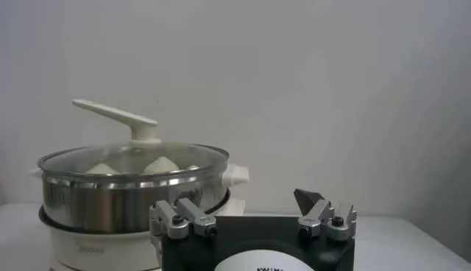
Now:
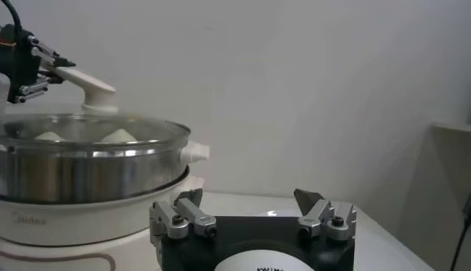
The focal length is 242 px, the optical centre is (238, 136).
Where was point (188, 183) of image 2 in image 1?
[230, 206]
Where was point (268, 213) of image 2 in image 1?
hidden
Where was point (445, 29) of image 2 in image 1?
out of view
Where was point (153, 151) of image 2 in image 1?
[195, 178]
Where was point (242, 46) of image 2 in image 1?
[272, 65]
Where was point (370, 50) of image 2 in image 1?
[409, 53]
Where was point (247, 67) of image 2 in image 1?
[278, 85]
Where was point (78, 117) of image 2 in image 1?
[124, 148]
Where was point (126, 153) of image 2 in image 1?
[170, 182]
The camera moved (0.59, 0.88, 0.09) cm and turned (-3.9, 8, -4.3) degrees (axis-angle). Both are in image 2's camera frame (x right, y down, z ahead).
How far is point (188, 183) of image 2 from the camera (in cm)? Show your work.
Same point in image 1: (230, 206)
Lens distortion: small
Without the rotation = (230, 206) rotated by (3.9, -8, 4.3) degrees = (192, 187)
Parallax in x = 192 - 188 = 4 px, too small to triangulate
Depth by eye ≈ 40.7 cm
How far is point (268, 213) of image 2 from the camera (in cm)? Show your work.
Same point in image 1: hidden, so can't triangulate
Depth by eye ≈ 63.2 cm
